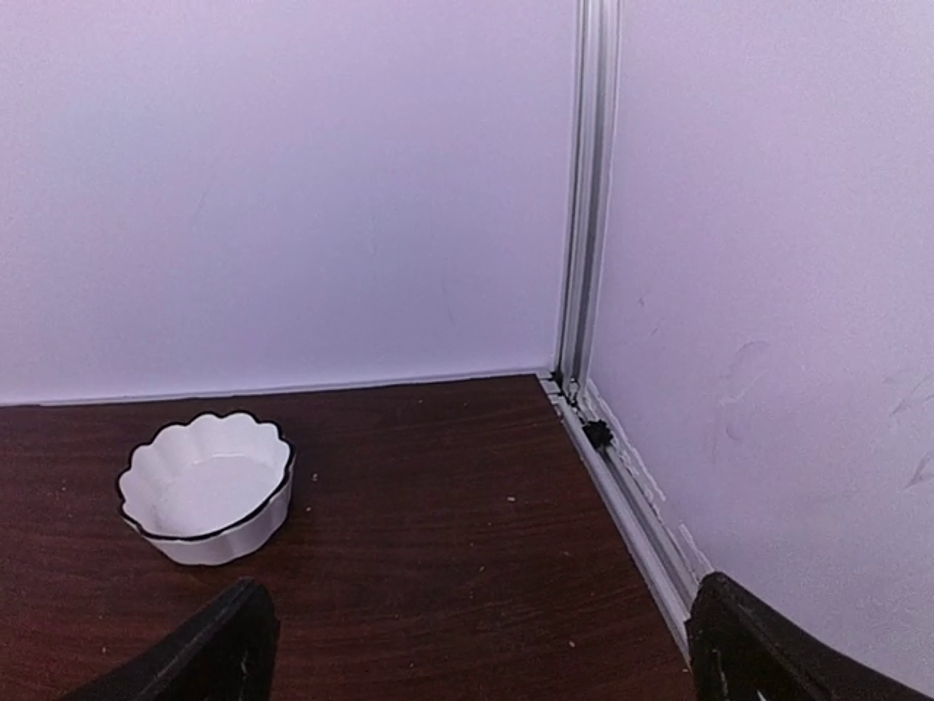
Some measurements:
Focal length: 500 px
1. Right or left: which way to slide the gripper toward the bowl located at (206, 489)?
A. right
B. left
B. left
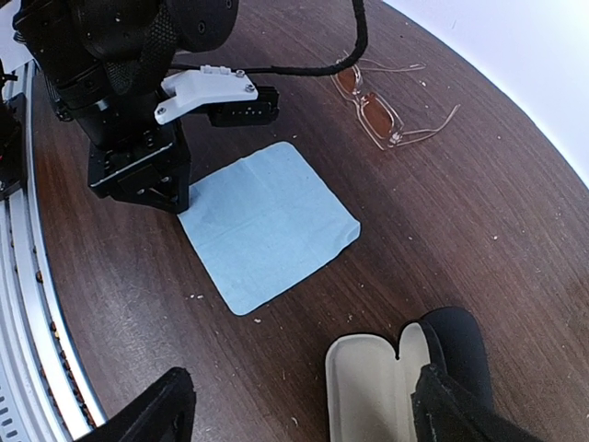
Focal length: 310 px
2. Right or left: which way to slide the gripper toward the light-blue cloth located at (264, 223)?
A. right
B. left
B. left
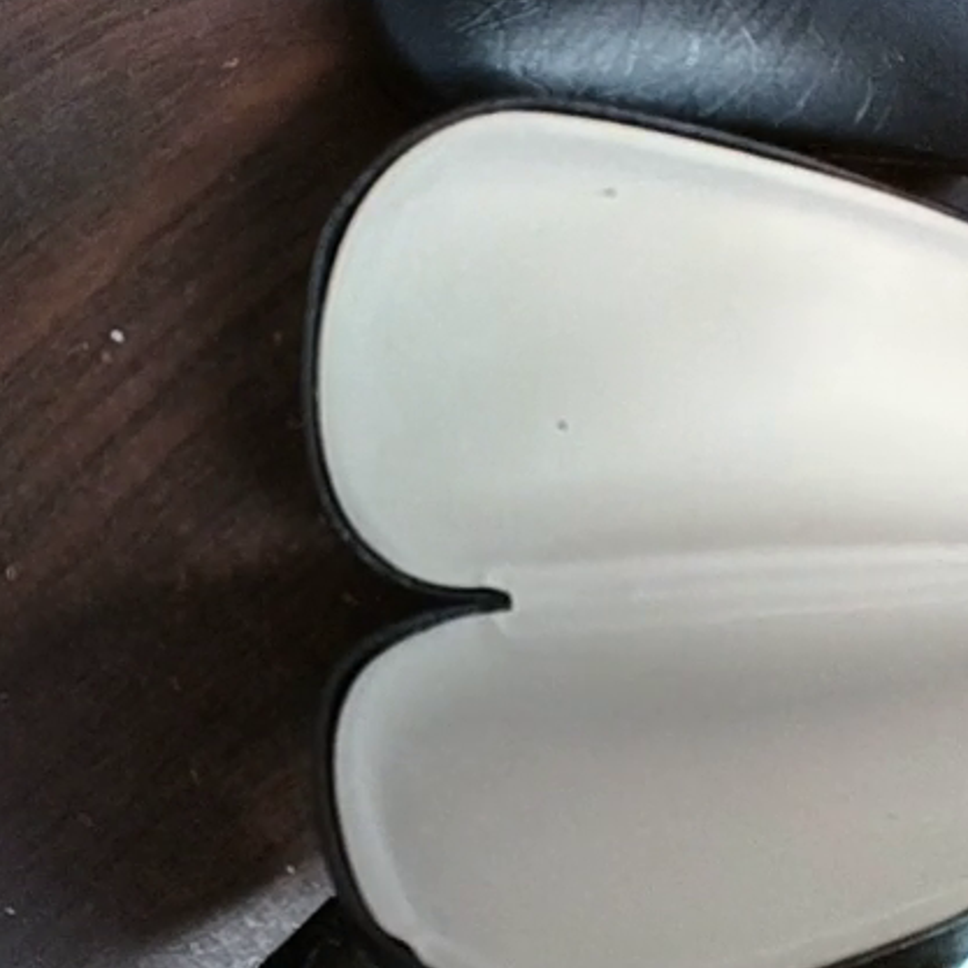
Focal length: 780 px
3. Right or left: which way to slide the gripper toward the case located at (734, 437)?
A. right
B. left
A. right
